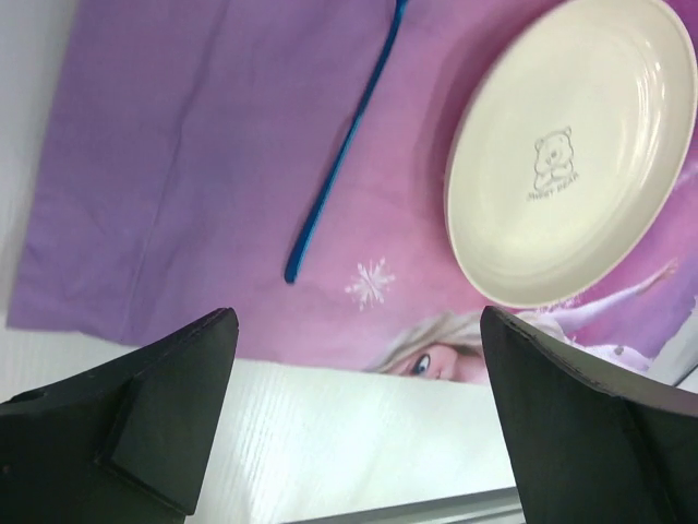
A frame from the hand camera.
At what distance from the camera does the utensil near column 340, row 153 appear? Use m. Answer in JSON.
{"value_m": 0.23}
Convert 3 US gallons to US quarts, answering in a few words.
12 US quarts
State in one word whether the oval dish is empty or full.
Empty
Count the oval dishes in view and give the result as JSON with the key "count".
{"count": 1}
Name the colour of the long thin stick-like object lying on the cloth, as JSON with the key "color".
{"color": "blue"}
